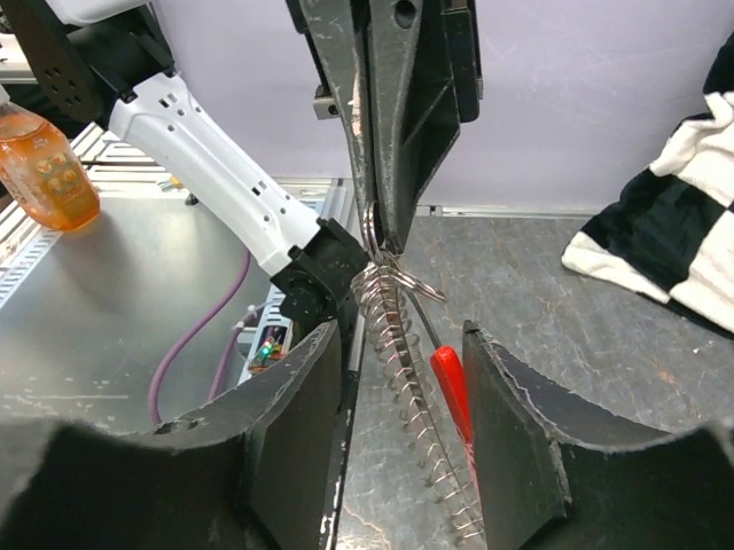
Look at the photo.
Which of the spot at pixel <163, 303> and the spot at pixel <384, 105> is at the greater distance from the camera?
the spot at pixel <163, 303>
Could you estimate how far the spot at pixel <332, 336> is from the camera, in cm?
~13.4 centimeters
Let me know the depth of the spot at pixel <544, 183>. Answer in cm.
~75.5 centimeters
What's the camera depth reading for the spot at pixel <517, 400>, in cm?
~8.6 centimeters
Depth estimate for the spot at pixel <461, 289>, please. Answer in cm.
~61.9 centimeters
Now find how far the spot at pixel <461, 289> is from the spot at pixel <504, 307>. Answer in cm.
~5.8 centimeters
